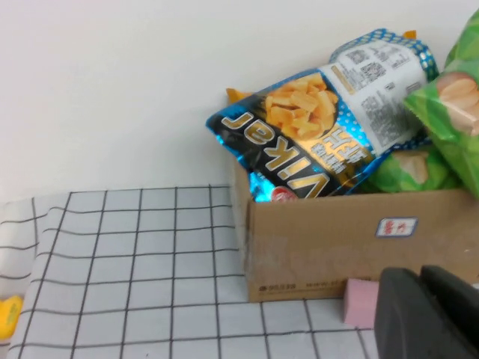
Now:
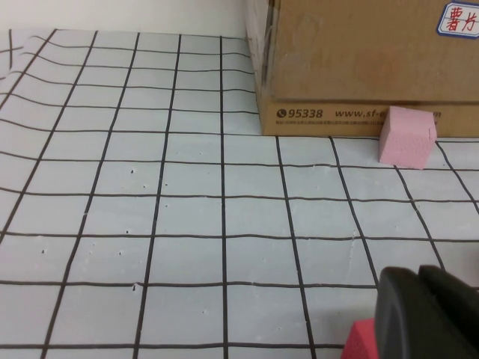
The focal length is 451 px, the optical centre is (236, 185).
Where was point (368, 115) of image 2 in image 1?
[332, 283]
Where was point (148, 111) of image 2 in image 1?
[155, 282]
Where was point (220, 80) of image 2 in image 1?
[212, 239]
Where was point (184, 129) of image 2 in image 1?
[186, 301]
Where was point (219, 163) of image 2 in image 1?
[216, 337]
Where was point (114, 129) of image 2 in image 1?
[129, 308]
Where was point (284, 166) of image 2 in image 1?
[268, 335]
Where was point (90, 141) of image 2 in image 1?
[111, 323]
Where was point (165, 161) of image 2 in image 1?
[173, 339]
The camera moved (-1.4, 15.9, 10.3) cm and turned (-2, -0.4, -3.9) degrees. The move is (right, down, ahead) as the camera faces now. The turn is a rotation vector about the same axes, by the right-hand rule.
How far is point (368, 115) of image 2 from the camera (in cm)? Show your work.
Same point in image 1: (332, 283)
Lens distortion: small
With the camera's turn undone = (332, 283) rotated by (2, 0.4, 3.9) degrees = (328, 273)
Shift in y = 273 - 115 = 158 px
Pixels from centre = 273 - 185 = 88 px
Depth = (focal length × move down - pixels from centre × move ahead) / shift = (451 × 15.9 - 88 × 10.3) / 158 = (7170.9 - 906.4) / 158 = 6264.5 / 158 = 39.6 cm
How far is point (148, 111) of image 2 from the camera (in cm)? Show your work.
Same point in image 1: (155, 282)
Lens distortion: small
With the camera's turn undone = (155, 282) rotated by (2, 0.4, 3.9) degrees = (153, 260)
Shift in y = 260 - 111 = 149 px
Pixels from centre = 260 - 185 = 75 px
Depth = (focal length × move down - pixels from centre × move ahead) / shift = (451 × 15.9 - 75 × 10.3) / 149 = (7170.9 - 772.5) / 149 = 6398.4 / 149 = 42.9 cm
